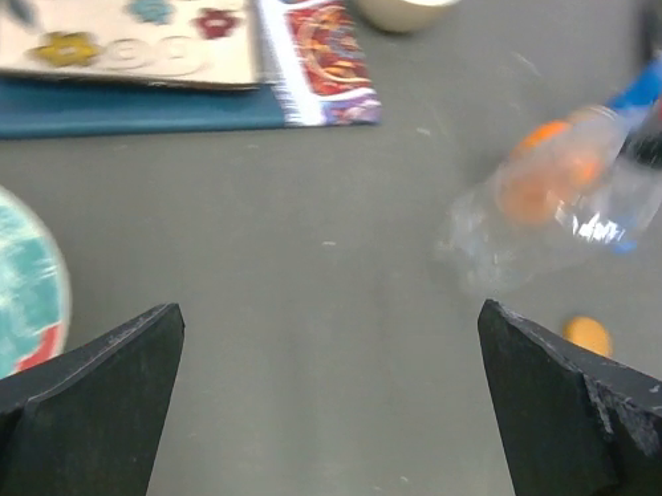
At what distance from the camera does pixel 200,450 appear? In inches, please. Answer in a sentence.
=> Along the camera's viewing axis, pixel 200,450 is 13.3 in out.
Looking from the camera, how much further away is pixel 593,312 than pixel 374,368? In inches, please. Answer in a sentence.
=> The depth gap between pixel 374,368 and the farther pixel 593,312 is 3.0 in.
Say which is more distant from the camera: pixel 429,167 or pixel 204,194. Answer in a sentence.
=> Comparing pixel 204,194 and pixel 429,167, the more distant object is pixel 429,167.
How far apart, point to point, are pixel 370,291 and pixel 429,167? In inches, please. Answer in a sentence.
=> The distance separating pixel 370,291 and pixel 429,167 is roughly 5.5 in.
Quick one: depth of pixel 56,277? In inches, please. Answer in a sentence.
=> Along the camera's viewing axis, pixel 56,277 is 13.1 in out.
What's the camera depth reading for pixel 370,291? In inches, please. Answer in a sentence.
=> The range from the camera to pixel 370,291 is 16.4 in.
